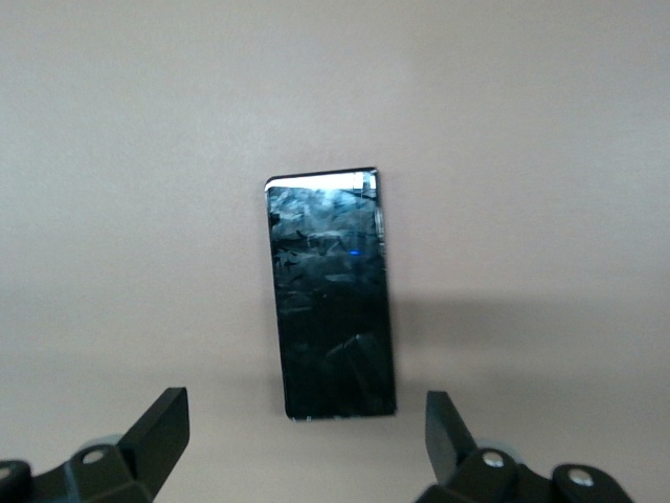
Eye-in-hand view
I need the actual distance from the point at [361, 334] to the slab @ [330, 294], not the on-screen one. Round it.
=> 3 cm
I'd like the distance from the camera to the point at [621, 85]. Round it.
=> 25 cm
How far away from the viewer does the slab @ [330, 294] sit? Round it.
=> 25 cm
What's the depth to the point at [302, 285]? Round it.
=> 25 cm
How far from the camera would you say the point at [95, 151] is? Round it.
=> 26 cm
